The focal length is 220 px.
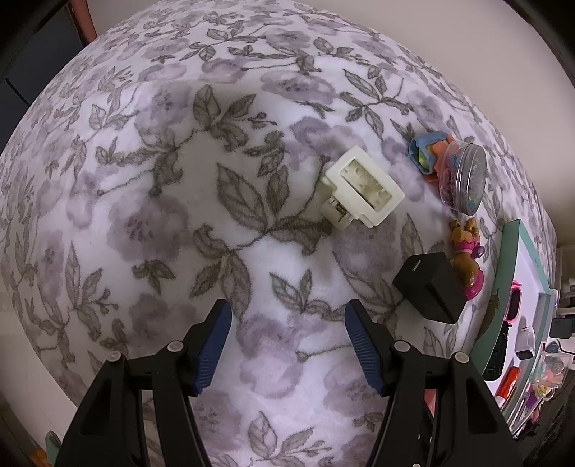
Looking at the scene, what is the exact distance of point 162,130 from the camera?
0.15 meters

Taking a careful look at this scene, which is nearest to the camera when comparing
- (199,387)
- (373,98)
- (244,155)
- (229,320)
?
(199,387)

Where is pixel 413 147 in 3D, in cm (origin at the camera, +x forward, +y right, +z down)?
(17.6, 12.5, -9.9)

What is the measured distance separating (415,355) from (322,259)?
3.79 inches

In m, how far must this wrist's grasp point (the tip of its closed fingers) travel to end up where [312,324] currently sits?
0.03

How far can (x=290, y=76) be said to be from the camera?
0.18 meters

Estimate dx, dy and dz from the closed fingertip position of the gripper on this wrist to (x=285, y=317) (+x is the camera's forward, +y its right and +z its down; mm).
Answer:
(14, 0, 13)

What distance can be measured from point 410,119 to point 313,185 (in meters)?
0.16

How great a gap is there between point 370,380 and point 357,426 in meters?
0.12

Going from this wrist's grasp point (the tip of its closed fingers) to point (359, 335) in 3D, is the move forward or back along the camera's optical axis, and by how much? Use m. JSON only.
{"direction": "back", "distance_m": 0.035}

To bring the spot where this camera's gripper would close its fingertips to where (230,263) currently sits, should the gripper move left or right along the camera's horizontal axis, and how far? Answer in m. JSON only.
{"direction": "left", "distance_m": 0.037}

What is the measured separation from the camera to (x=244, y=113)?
163mm

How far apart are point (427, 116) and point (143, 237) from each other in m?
0.32

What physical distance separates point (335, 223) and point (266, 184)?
0.06 metres

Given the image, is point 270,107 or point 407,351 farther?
point 270,107

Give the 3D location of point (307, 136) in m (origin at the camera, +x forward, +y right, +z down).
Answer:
(0.168, 0.017, -0.092)

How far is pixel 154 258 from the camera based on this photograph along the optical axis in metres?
0.14

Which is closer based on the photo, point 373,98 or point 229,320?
point 229,320

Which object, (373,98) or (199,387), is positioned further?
(373,98)

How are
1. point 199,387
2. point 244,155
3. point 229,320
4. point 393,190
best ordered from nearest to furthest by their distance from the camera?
point 199,387, point 229,320, point 393,190, point 244,155

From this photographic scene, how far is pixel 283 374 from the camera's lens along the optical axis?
0.14 m

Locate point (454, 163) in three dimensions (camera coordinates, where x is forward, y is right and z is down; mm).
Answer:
(138, 143, -71)

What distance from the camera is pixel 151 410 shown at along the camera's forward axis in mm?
117

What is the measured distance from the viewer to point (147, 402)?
11.8 centimetres

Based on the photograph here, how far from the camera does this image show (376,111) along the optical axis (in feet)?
0.60

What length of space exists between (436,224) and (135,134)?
0.961 ft

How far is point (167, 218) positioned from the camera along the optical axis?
0.14m
